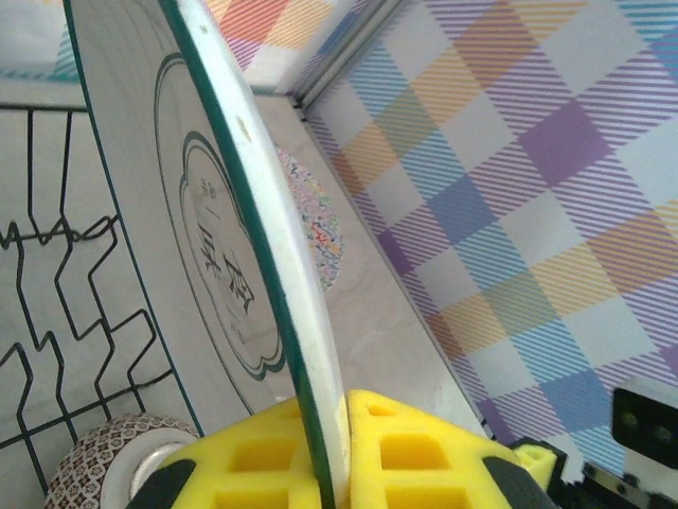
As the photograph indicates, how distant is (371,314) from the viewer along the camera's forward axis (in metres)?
0.605

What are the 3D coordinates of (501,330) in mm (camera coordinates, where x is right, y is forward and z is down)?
(280, 688, 123)

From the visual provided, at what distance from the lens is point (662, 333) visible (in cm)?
55.6

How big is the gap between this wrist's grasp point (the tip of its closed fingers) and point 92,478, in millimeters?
248

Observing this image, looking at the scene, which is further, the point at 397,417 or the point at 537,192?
the point at 537,192

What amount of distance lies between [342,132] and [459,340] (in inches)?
17.19

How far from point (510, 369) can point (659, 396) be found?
0.459 metres

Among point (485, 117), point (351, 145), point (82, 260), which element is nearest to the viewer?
point (82, 260)

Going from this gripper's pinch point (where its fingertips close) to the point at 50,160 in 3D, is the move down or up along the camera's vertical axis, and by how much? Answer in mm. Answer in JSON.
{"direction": "up", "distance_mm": 129}

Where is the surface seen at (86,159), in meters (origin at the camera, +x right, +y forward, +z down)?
(-0.257, 0.430, -0.100)

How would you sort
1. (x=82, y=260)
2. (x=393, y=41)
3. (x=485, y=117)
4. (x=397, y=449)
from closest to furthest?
(x=397, y=449) < (x=82, y=260) < (x=485, y=117) < (x=393, y=41)

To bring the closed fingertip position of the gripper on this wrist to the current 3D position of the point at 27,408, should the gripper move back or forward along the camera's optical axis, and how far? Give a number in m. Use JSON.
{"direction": "forward", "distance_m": 0.210}

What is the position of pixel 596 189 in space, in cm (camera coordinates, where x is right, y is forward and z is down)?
(36.0, 56.2, -9.1)

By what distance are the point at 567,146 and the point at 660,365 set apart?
326 millimetres

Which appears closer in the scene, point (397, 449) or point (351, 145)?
point (397, 449)

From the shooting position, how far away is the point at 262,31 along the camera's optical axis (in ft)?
1.916

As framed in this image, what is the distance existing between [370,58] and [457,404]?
1.920 feet

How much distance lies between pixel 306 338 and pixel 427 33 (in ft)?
2.333

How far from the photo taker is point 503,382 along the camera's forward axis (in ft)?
2.315

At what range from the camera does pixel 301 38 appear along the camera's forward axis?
0.647 meters

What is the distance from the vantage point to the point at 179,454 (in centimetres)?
6.4

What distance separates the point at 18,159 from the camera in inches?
15.18

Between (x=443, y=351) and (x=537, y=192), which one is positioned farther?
(x=443, y=351)

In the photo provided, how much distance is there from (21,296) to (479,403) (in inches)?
27.38

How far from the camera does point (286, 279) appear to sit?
4.8 centimetres

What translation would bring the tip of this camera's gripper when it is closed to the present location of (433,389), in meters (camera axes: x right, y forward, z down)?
(0.149, 0.525, 0.164)

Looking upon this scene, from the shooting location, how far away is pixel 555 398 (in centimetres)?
66.0
